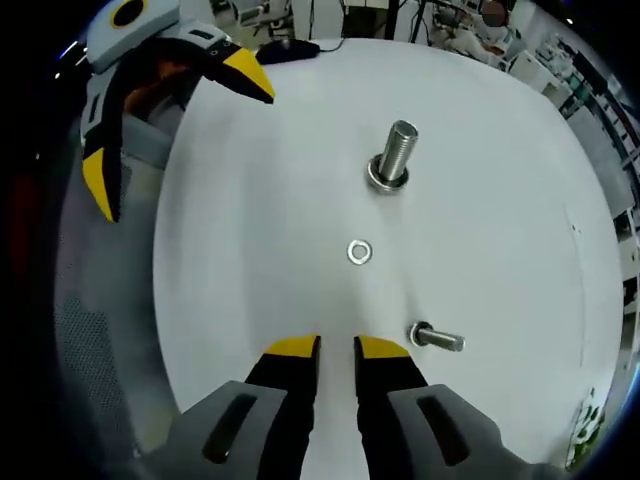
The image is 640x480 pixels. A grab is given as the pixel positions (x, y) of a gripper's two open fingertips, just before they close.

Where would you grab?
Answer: [[358, 141], [430, 175]]

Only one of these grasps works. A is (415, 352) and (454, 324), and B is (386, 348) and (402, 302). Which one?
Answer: A

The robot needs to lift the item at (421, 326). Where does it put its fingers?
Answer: [[426, 359], [442, 316]]

